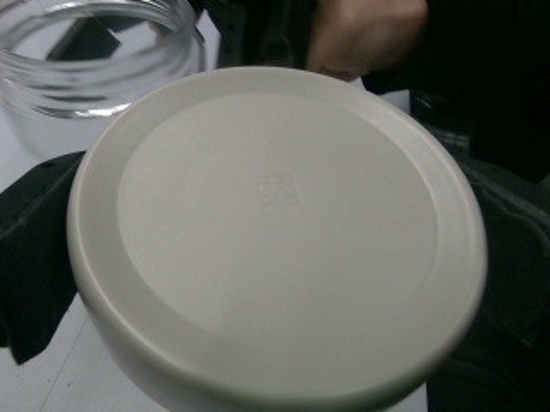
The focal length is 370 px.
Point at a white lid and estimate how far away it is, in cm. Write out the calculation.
Pixel: (275, 232)
Edges: (67, 239), (485, 239)
Apparent span = 485 − 67 = 418 px
Physical span ≈ 8.0 cm
Depth = focal length × physical span / apparent span = 370 × 8.0 / 418 = 7.1 cm
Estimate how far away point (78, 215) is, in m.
0.072
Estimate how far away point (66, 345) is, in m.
0.216
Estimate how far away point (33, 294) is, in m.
0.072
